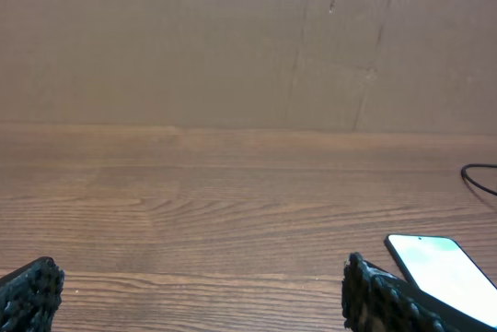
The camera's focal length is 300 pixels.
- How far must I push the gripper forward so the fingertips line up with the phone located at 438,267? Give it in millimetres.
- 156 millimeters
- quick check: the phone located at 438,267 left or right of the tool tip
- right
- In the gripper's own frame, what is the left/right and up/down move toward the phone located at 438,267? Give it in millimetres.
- right 238 millimeters, then down 153 millimeters
